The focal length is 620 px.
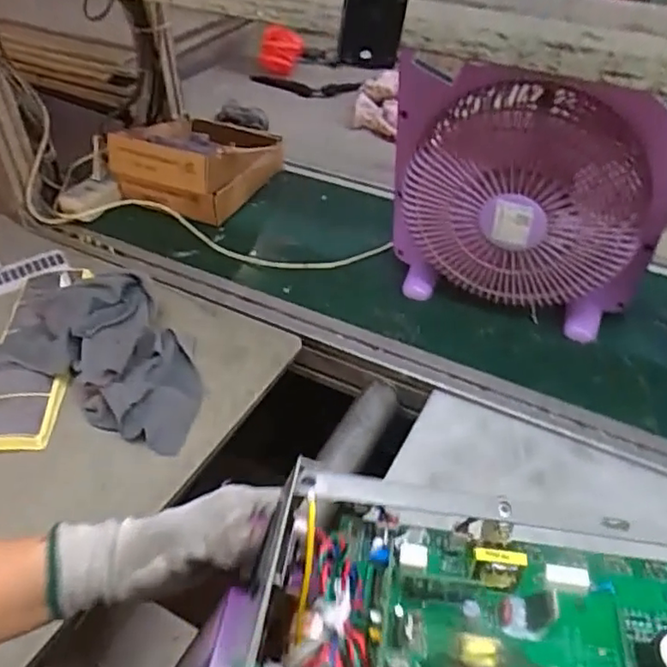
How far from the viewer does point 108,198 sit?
0.944 m

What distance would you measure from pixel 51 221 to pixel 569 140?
0.711 meters

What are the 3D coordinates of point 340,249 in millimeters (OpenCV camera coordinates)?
(11, -119, 879)

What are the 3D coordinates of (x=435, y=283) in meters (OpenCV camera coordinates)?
(0.137, -0.067, 0.823)

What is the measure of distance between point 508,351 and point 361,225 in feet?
1.037

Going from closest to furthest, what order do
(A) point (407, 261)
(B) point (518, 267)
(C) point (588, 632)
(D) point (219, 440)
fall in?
(C) point (588, 632), (D) point (219, 440), (B) point (518, 267), (A) point (407, 261)

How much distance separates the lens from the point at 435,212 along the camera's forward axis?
2.325 ft

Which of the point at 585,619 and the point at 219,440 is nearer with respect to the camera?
the point at 585,619

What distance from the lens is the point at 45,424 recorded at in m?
0.648

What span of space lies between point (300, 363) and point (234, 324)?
0.316ft

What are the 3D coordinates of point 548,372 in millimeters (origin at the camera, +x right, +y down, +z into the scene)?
(250, 45, 716)

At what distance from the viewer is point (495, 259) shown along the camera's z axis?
0.716m

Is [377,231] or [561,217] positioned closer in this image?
[561,217]

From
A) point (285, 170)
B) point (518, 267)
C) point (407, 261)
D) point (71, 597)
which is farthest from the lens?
point (285, 170)

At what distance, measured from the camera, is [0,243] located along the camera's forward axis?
88.9cm

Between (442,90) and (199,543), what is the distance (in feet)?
1.736

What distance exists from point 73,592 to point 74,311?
401 millimetres

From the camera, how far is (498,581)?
0.320 metres

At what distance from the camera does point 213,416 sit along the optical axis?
666 millimetres

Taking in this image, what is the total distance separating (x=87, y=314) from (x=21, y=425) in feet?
0.434

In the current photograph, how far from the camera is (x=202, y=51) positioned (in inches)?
53.20

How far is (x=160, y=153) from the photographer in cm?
87.6

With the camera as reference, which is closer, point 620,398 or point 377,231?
point 620,398
